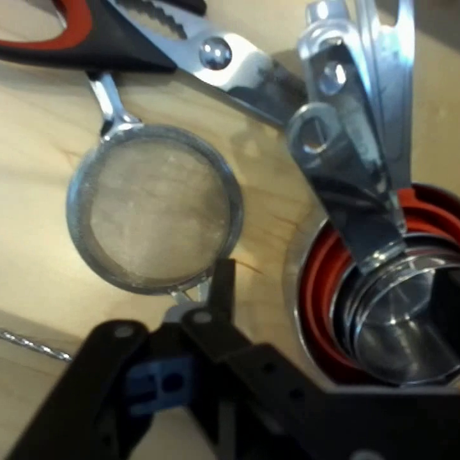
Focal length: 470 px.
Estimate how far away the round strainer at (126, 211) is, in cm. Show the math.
Real size ≈ 7.6 cm
Edge pixels: (88, 266), (184, 130)
Size in pixels = √((184 - 88)² + (266 - 130)²) = 166 px
Distance = focal length × real size / size in pixels = 470 × 7.6 / 166 = 21.5 cm
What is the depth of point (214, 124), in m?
0.212
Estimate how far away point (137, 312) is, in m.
0.227
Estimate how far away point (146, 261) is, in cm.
22.0
